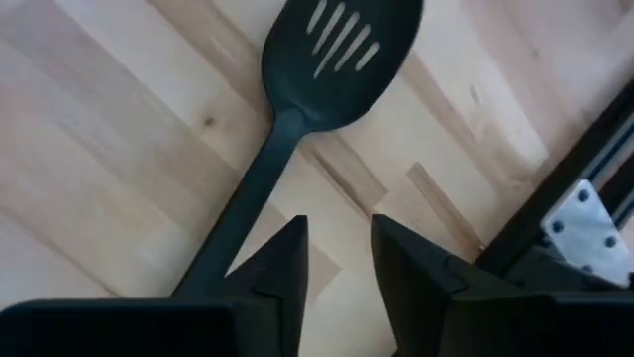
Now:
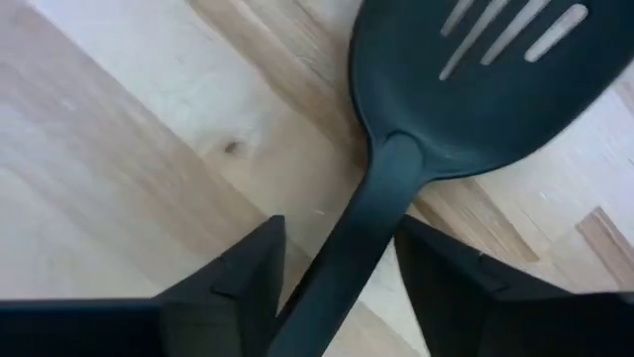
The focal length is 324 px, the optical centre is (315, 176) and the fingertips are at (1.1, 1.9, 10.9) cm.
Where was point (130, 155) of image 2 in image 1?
[150, 130]
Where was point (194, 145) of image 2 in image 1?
[187, 121]
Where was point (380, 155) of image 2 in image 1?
[280, 118]
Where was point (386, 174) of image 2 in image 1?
[284, 129]
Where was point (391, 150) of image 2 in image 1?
[286, 115]
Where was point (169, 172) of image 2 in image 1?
[173, 137]
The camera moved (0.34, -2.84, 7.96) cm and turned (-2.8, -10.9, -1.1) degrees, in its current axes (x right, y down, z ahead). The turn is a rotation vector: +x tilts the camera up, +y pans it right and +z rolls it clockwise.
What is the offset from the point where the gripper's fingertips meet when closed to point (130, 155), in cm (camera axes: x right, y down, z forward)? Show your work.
Same point in image 1: (150, 130)
Lens distortion: small
With the camera's turn undone = (150, 130) rotated by (2.8, 10.9, 1.1) degrees = (222, 115)
Parallax in x = 222 - 130 = 92 px
Pixels from centre = 222 - 315 = -93 px
Depth = (focal length * move right - pixels from centre * move ahead) / parallax = (324 * 0.34 - (-93) * 7.96) / 92 = (110.16 - (-740.28)) / 92 = 850.44 / 92 = 9.2 cm
Right of the camera = (x - centre x) * depth / focal length = (130 - 315) * 9.2 / 324 = -5.3 cm
Down from the camera = (y - centre y) * depth / focal length = (155 - 176) * 9.2 / 324 = -0.6 cm
Offset = (right, down, depth) - fingertips = (-5.3, -0.6, 9.2) - (1.1, 1.9, 10.9) = (-6.4, -2.5, -1.7) cm
Between the fingers? no
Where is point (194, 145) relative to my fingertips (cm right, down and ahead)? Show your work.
Same point in image 1: (187, 121)
Lens distortion: small
With the camera's turn undone = (187, 121) rotated by (2.8, 10.9, 1.1) degrees = (254, 106)
Parallax in x = 254 - 194 = 60 px
Pixels from centre = 254 - 315 = -61 px
Depth = (focal length * move right - pixels from centre * move ahead) / parallax = (324 * 0.34 - (-61) * 7.96) / 60 = (110.16 - (-485.56)) / 60 = 595.72 / 60 = 9.9 cm
Right of the camera = (x - centre x) * depth / focal length = (194 - 315) * 9.9 / 324 = -3.7 cm
Down from the camera = (y - centre y) * depth / focal length = (145 - 176) * 9.9 / 324 = -0.9 cm
Offset = (right, down, depth) - fingertips = (-3.7, -0.9, 9.9) - (1.1, 1.9, 10.9) = (-4.8, -2.8, -1.0) cm
Between the fingers? no
